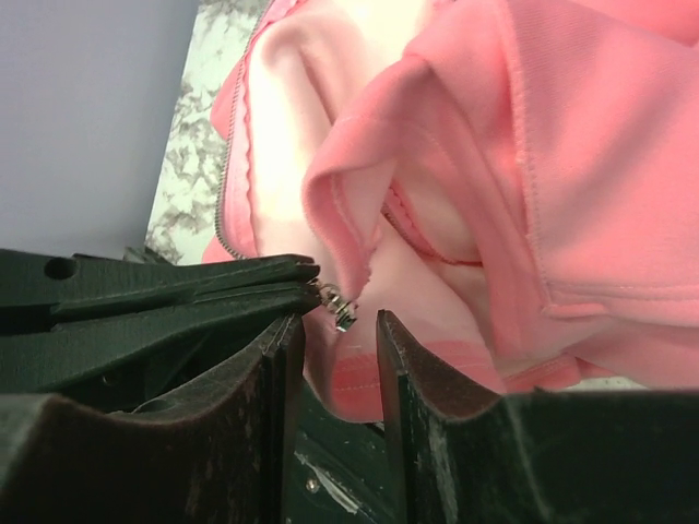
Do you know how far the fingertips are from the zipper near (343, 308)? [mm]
approximately 6 mm
